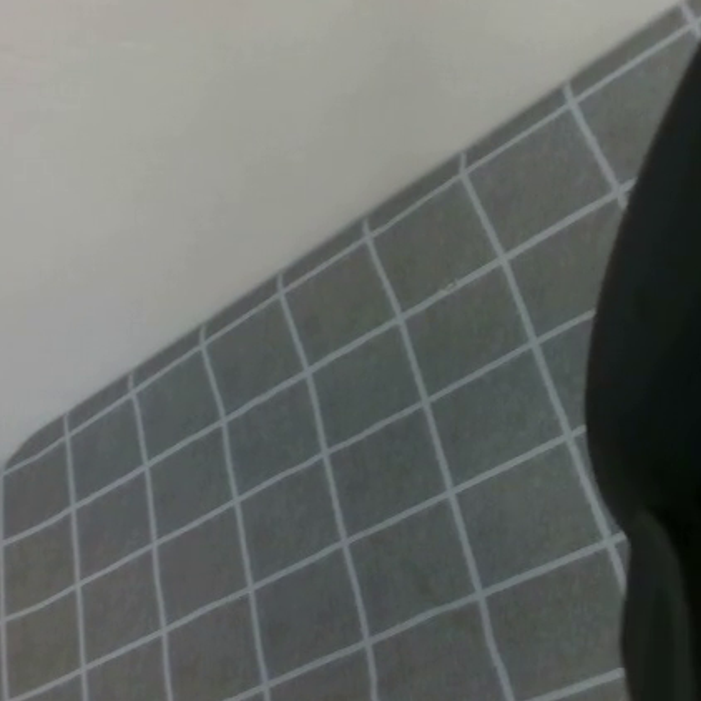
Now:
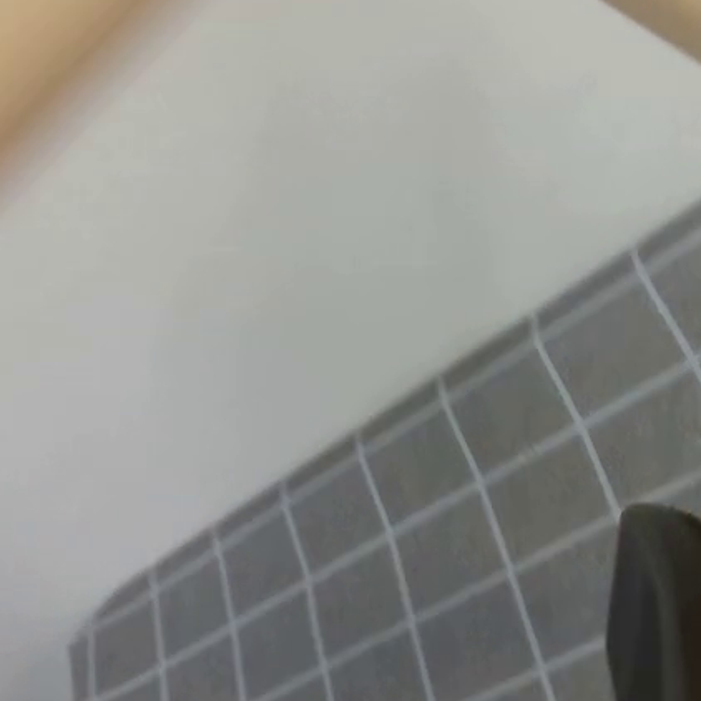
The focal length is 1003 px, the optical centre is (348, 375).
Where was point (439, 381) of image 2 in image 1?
[363, 221]
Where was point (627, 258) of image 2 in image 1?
[558, 94]
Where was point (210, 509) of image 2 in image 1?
[126, 350]
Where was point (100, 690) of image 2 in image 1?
[9, 533]
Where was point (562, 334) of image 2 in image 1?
[487, 165]
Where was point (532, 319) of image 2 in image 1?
[461, 157]
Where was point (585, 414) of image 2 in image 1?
[508, 248]
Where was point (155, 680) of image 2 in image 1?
[65, 520]
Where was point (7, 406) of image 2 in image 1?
out of view
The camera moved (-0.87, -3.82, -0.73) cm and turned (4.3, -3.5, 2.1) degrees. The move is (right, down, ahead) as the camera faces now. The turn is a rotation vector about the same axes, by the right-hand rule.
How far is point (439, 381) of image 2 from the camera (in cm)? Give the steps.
Same point in image 1: (363, 221)
Lens distortion: small
Without the rotation = (363, 221) rotated by (-4.3, 3.5, -2.1) degrees = (420, 295)
Disparity in y = 295 − 381 = -86 px
Pixels from centre = 295 − 375 = -80 px
Depth = (focal length × move down − pixels from centre × move ahead) / disparity = (1003 × (-3.82) − (-80) × (-0.73)) / (-86) = (-3831.46 − 58.4) / (-86) = -3889.86 / (-86) = 45.2 cm
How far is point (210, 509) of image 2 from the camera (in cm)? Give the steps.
Same point in image 1: (126, 350)
Lens distortion: small
Without the rotation = (126, 350) rotated by (-4.3, 3.5, -2.1) degrees = (190, 432)
Disparity in y = 432 − 509 = -77 px
Pixels from centre = 432 − 375 = 57 px
Depth = (focal length × move down − pixels from centre × move ahead) / disparity = (1003 × (-3.82) − 57 × (-0.73)) / (-77) = (-3831.46 − (-41.61)) / (-77) = -3789.85 / (-77) = 49.2 cm
